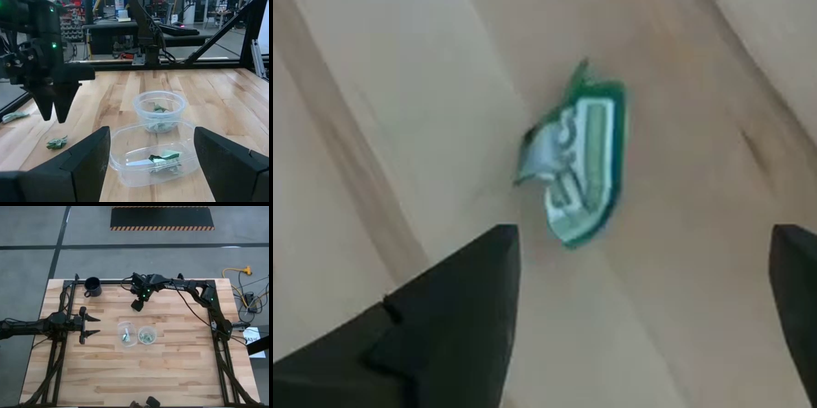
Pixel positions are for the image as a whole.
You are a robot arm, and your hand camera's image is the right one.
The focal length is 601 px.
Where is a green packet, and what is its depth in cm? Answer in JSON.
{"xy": [577, 173], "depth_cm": 14.1}
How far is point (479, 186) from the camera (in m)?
0.16
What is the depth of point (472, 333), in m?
0.08
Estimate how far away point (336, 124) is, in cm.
16.2
